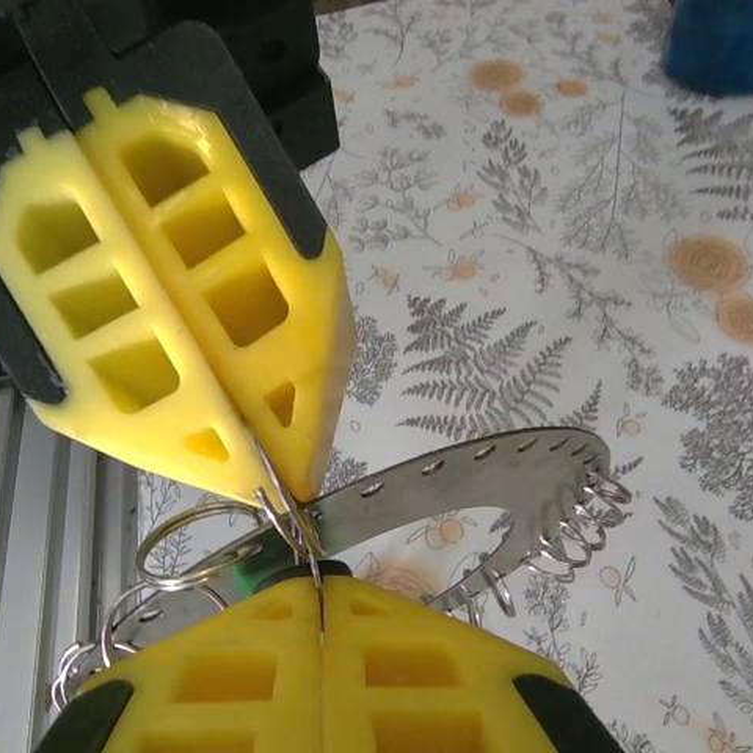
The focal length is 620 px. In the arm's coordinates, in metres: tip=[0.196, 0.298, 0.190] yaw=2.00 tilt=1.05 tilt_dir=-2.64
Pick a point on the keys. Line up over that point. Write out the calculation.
Keys: pixel (254, 574)
Going straight down, the gripper lands at: (374, 722)
Gap right in the picture ~ -0.014 m
Gap up in the picture ~ 0.011 m
Picture right, in the arm's axes = (cos(yaw), sin(yaw)) = (cos(2.00), sin(2.00)) = (-0.416, 0.909)
Picture up, in the arm's axes = (-sin(yaw), cos(yaw)) = (-0.909, -0.416)
Move = gap right * picture right + gap up * picture up = -0.014 * (-0.416, 0.909) + 0.011 * (-0.909, -0.416) = (-0.004, -0.017) m
Goal = tip + move = (0.196, 0.298) + (-0.004, -0.017) = (0.192, 0.281) m
Length of the move = sqrt((-0.004)**2 + (-0.017)**2) = 0.017 m
Lined up already (within 0.02 m)? 0.017 < 0.02, so yes
